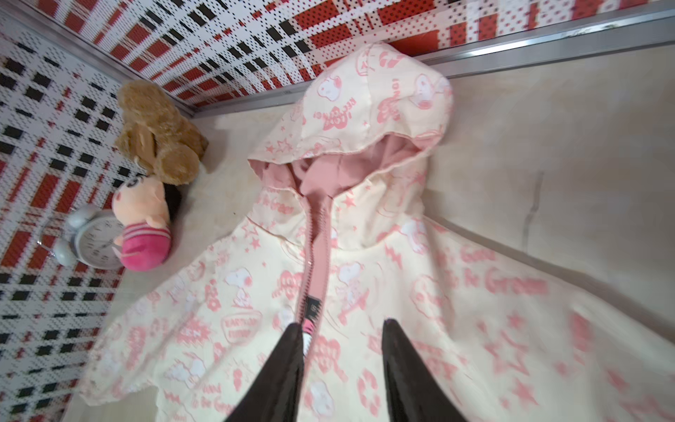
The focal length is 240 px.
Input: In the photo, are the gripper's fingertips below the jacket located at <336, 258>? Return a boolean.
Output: True.
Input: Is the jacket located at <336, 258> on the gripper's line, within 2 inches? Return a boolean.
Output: False
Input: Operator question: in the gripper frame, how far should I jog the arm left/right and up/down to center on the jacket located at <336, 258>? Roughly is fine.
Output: Left 1 centimetre and down 7 centimetres.
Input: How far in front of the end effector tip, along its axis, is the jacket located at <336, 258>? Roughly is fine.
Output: ~14 centimetres.
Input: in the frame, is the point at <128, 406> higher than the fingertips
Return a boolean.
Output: False.
